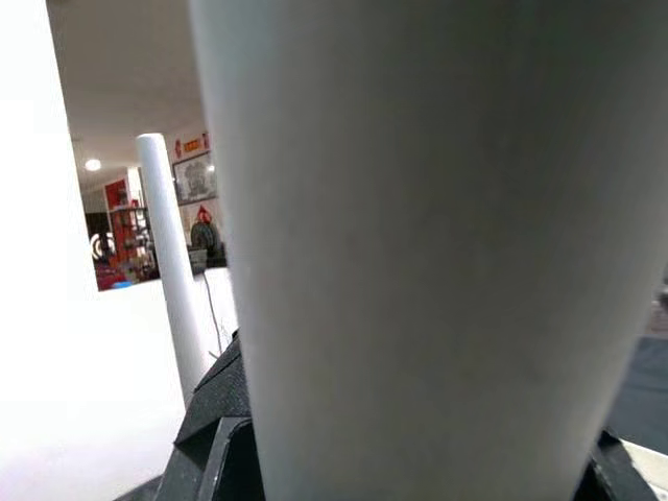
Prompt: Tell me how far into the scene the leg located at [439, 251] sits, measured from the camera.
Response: Around 41 mm.

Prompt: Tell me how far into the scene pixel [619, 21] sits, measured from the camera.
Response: Around 36 mm.

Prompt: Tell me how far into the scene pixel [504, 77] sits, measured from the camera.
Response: Around 36 mm.

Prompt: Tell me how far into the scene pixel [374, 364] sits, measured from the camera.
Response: Around 48 mm.

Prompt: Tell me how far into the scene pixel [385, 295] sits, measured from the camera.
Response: Around 44 mm.

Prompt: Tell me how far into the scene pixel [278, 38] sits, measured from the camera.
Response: Around 39 mm.

